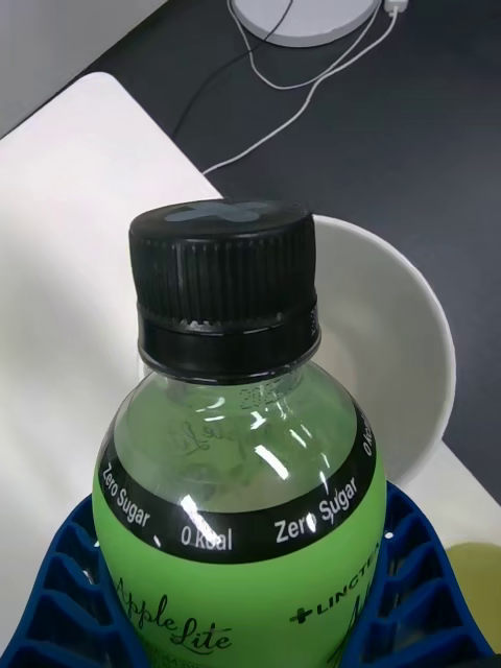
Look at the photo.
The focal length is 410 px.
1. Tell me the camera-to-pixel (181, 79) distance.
about 1.48 m
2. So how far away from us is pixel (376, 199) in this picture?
about 1.30 m
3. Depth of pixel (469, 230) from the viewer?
about 1.24 m
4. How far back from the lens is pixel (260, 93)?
about 1.43 m
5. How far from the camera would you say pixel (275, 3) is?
about 1.44 m
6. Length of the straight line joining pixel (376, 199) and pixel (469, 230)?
about 0.30 m
